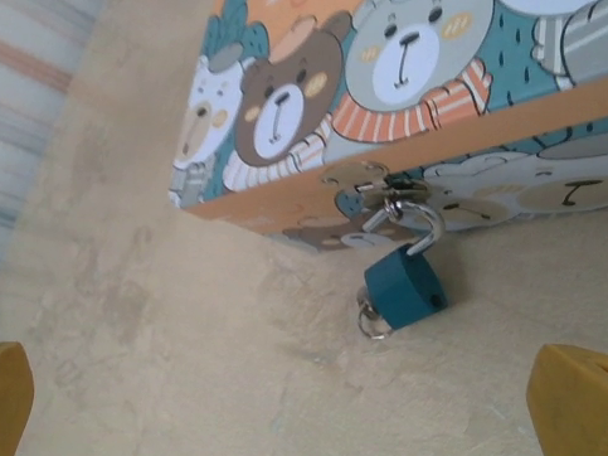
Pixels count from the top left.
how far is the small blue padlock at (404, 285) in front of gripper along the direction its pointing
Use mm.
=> 65 millimetres
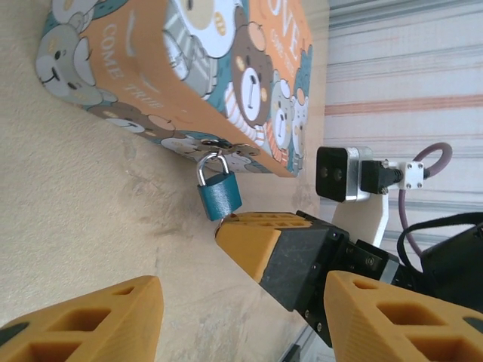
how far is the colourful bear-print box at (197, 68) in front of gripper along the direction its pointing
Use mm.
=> 44 millimetres
